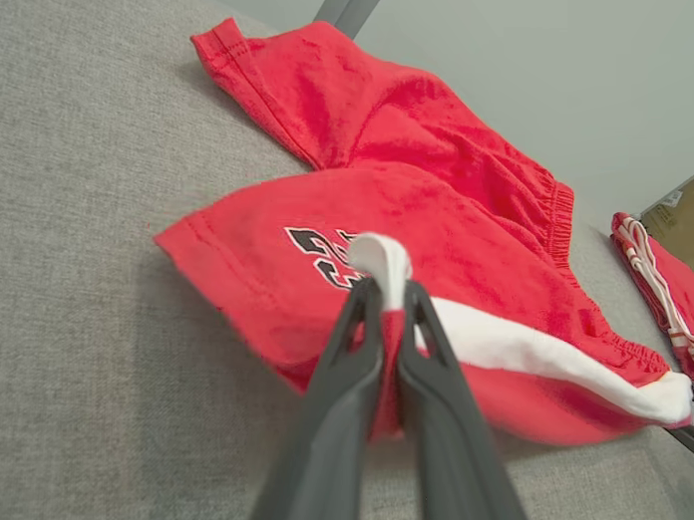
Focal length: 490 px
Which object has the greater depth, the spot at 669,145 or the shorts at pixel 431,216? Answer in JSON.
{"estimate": "spot at 669,145"}
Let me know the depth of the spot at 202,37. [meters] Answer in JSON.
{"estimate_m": 0.243}
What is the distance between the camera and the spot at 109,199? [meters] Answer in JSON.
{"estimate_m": 0.175}
